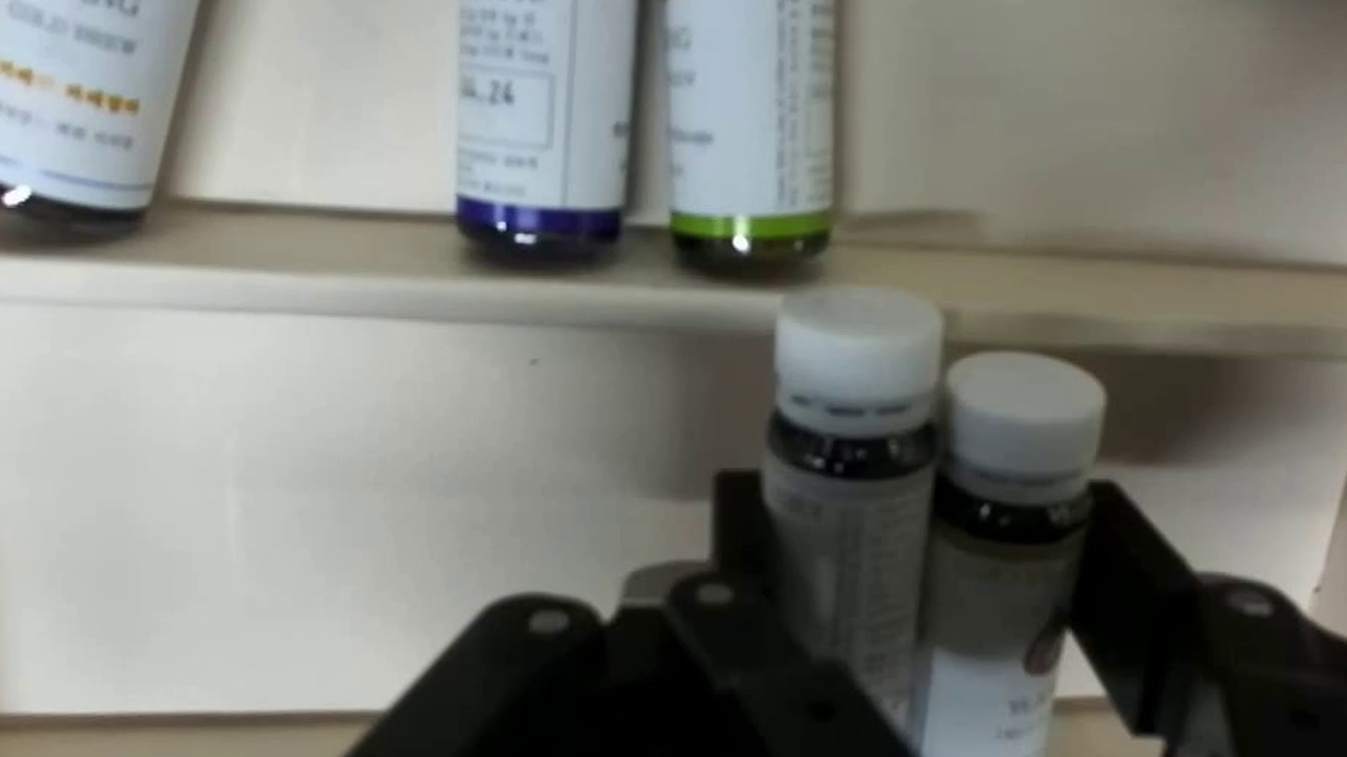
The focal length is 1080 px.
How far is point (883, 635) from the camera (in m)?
0.155
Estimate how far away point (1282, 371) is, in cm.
19.4
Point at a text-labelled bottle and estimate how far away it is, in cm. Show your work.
Location: (1022, 397)
Edge pixels: (927, 559), (1075, 575)
Span in pixels = √((1075 − 927)² + (575 − 559)²) = 149 px
Real span ≈ 2.1 cm
Depth = focal length × real span ÷ span in pixels = 1080 × 2.1 ÷ 149 = 15.2 cm
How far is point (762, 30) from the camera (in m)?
0.147
